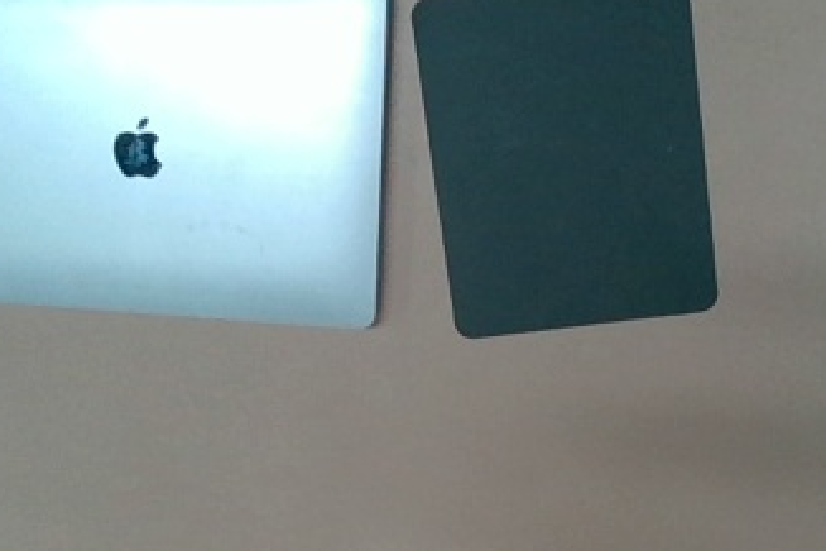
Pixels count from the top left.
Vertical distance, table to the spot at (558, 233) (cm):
0.0
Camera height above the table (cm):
60.5
